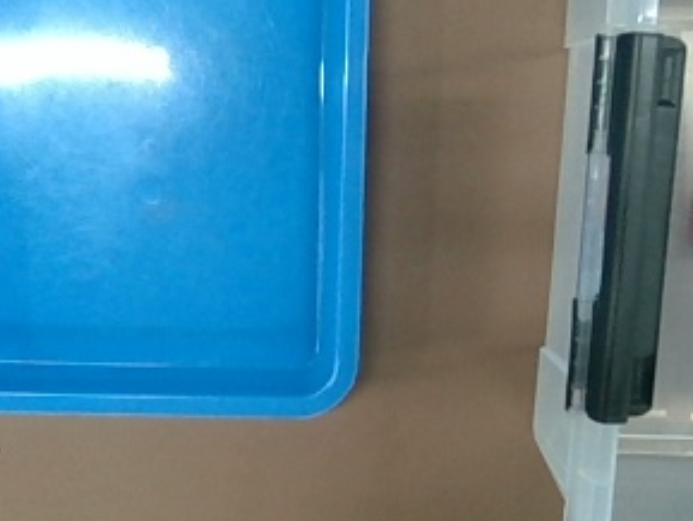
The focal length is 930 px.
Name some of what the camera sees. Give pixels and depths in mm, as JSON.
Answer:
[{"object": "handle", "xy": [627, 222], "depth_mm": 428}, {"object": "empty blue tray", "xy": [147, 140], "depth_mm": 576}]

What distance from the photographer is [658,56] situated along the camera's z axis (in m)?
0.416

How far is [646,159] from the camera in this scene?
1.390 feet

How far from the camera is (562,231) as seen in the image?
591 millimetres

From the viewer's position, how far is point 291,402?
0.580 metres

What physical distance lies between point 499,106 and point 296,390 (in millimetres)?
219

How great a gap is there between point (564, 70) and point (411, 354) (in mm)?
204

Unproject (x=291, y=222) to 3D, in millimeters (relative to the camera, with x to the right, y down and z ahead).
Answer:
(-36, -24, 590)

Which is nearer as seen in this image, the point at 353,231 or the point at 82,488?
the point at 353,231

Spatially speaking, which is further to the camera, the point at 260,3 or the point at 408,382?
the point at 408,382

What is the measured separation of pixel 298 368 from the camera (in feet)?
1.969

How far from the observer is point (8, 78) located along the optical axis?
22.18 inches

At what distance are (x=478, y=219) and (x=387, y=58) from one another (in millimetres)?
117

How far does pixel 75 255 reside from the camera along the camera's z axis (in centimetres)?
58.3

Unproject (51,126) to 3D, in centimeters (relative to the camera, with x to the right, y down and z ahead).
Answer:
(-18.4, -8.4, 57.0)

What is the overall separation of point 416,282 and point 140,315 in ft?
0.587

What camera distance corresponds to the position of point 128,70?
56.9 cm
